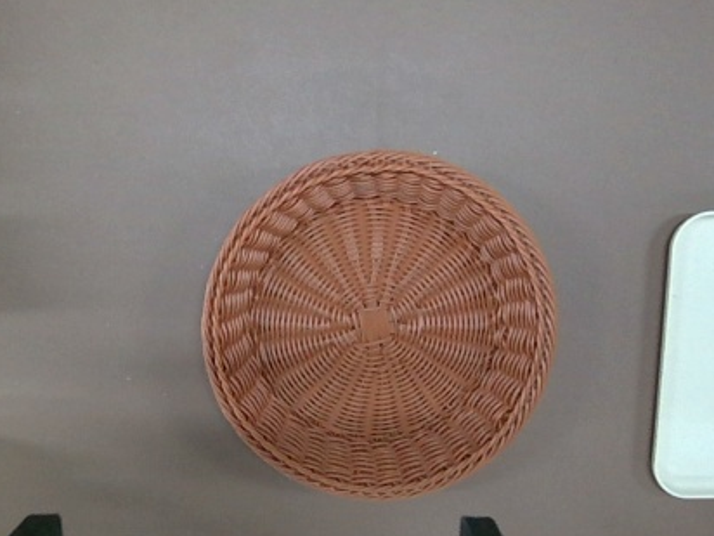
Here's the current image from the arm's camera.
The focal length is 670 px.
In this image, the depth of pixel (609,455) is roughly 63.3 centimeters.
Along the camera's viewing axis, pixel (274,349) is 59.5 centimeters out.
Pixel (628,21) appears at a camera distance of 60.4 centimeters.
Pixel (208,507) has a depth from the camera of 61.5 centimeters.
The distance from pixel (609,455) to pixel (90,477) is 48.8 centimeters.
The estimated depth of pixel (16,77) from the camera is 57.7 centimeters.
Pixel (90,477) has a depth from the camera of 60.7 centimeters.
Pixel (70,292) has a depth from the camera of 59.3 centimeters.
